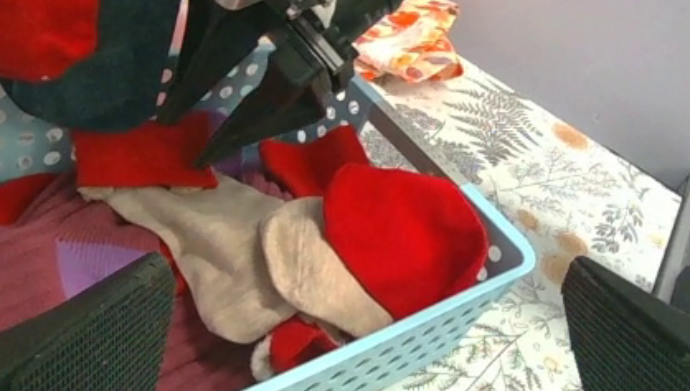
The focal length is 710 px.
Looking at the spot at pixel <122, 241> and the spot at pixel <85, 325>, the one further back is the spot at pixel <122, 241>.
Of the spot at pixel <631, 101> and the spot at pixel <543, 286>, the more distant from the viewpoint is the spot at pixel <631, 101>.
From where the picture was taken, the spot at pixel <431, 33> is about 26.8 in away.
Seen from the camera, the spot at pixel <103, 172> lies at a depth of 14.5 in.
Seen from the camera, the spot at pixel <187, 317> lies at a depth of 13.9 in.
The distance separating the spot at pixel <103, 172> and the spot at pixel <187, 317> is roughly 3.4 in.
